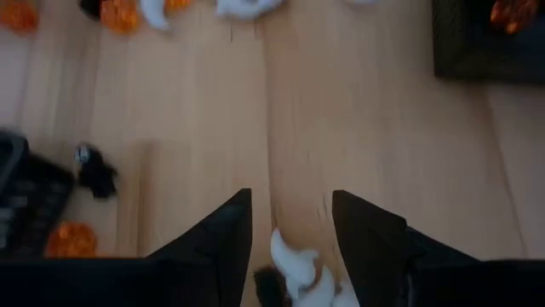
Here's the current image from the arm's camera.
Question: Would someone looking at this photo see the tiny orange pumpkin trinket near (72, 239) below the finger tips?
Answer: yes

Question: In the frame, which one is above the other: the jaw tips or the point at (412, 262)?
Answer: the jaw tips

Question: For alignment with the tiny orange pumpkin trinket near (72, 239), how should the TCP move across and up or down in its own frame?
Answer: 12.5 centimeters left, 4.2 centimeters down

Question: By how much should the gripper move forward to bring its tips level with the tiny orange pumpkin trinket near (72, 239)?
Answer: approx. 3.2 centimeters

